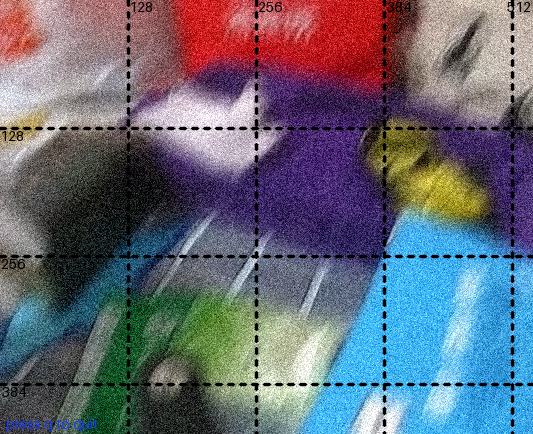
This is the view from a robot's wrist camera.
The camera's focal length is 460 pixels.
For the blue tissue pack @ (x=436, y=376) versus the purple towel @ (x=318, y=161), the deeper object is the purple towel.
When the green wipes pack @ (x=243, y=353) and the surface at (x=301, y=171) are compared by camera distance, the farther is the surface at (x=301, y=171).
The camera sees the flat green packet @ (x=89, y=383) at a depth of 8.2 inches.
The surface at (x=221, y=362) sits 7.7 inches from the camera.
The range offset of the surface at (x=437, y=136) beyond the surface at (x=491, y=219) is 3.5 inches.
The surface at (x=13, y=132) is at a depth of 18.8 inches.
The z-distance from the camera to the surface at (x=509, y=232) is 11.4 inches.
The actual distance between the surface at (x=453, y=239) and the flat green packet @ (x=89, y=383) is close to 7.8 inches.
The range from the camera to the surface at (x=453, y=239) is 8.5 inches.
